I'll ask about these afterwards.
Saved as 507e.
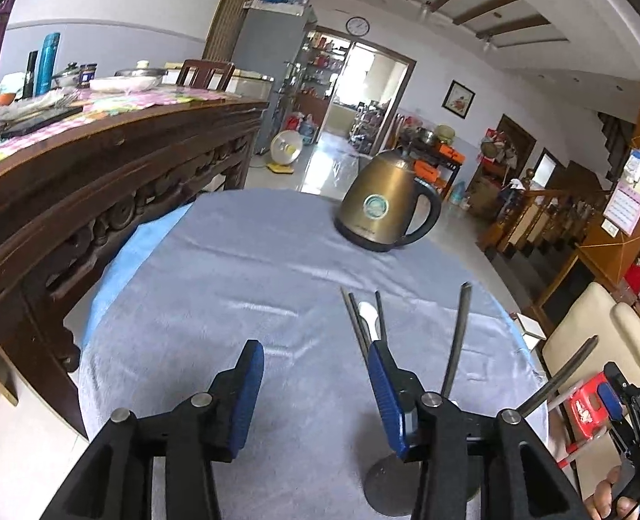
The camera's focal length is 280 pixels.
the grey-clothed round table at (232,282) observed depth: 0.393 m.
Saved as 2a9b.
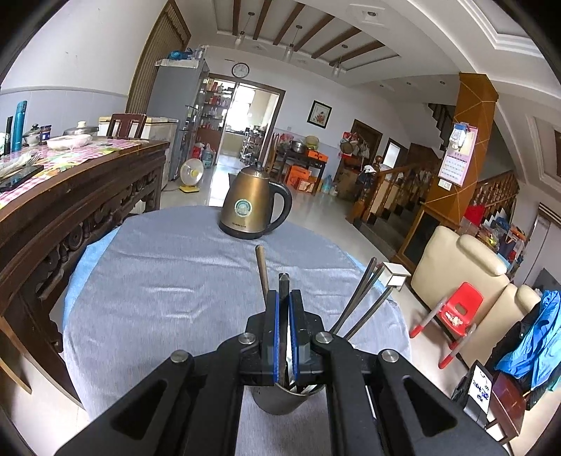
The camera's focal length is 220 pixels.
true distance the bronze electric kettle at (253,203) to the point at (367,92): 5.432 m.
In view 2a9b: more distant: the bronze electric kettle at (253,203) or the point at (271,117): The point at (271,117).
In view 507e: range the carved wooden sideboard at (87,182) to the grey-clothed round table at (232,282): 0.251 m.
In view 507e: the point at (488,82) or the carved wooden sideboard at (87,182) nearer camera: The carved wooden sideboard at (87,182).
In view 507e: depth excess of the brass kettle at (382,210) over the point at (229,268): 0.152 m.
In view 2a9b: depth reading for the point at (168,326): 0.315 m.
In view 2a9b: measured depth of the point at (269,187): 0.641 m.
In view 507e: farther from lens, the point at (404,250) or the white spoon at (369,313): The point at (404,250).
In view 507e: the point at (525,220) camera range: 2.627 m.
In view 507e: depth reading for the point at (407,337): 0.423 m.
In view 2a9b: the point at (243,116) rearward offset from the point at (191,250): 3.726 m.
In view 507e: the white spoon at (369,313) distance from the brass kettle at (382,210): 0.236 m.
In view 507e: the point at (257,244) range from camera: 0.488 m.
